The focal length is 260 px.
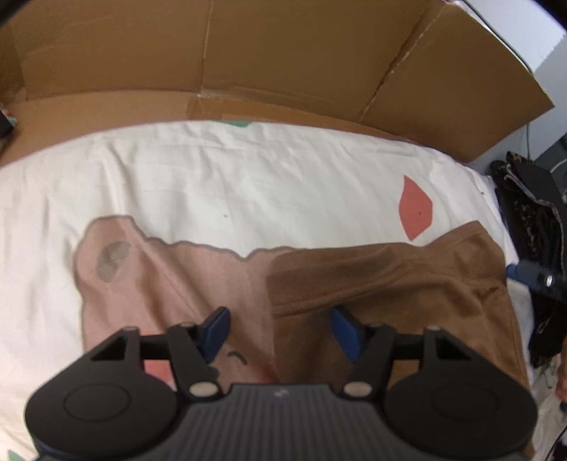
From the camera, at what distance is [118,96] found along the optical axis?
9.42 inches

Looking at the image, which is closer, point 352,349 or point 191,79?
point 352,349

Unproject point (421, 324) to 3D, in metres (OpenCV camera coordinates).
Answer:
(0.108, 0.057, 0.177)

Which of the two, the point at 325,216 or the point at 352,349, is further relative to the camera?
the point at 325,216

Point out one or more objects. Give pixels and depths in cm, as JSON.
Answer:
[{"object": "cardboard wall", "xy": [284, 64], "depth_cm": 24.7}, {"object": "brown garment", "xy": [390, 284], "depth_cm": 16.8}, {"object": "white bedsheet", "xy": [248, 184], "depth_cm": 21.8}]

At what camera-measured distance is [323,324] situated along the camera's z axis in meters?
0.16

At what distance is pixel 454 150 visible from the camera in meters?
0.33

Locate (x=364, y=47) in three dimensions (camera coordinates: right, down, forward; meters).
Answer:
(0.091, -0.221, 0.214)

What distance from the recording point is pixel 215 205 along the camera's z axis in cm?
20.2

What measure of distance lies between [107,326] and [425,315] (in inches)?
9.08

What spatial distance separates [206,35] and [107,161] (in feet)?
0.57

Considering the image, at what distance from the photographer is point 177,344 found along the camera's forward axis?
0.09 metres

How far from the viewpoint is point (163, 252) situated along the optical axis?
0.17 metres

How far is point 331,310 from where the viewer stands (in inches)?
6.03

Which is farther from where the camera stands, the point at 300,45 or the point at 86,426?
the point at 300,45

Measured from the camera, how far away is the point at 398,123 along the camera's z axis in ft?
1.01

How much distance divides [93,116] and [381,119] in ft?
1.19

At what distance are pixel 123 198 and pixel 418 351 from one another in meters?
0.22
